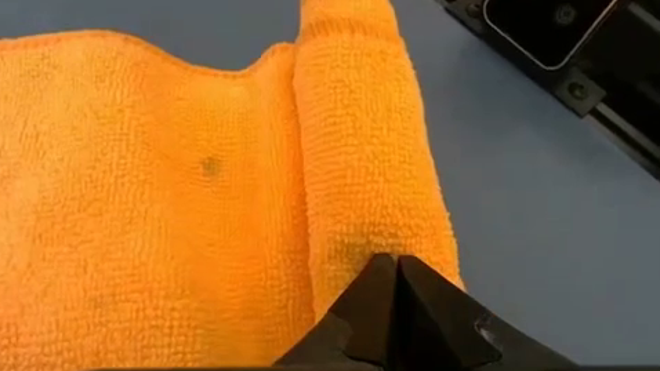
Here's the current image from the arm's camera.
### the camera and point (x=115, y=159) less than 10 cm apart? Yes or no?
No.

### Say the depth of point (x=50, y=26). I need it in centimetres. Digits only.
17.5

### Can you measure point (x=50, y=26) to point (x=459, y=317), in centimetres? Digits only.
18.3

### i need the depth for point (x=124, y=202)
I need it in centimetres. Digits only.
13.5

### Which of point (x=459, y=317) and point (x=568, y=71) is the camera farther from?
point (x=568, y=71)

### How far is it from point (x=577, y=277) over to point (x=124, y=202), in centimetres? Digits only.
14.8

### is the camera less than 5.9 cm away from point (x=577, y=277)
Yes or no?
No.

### Estimate the camera's range to point (x=356, y=18). I need it in centimetres. Digits only.
14.4

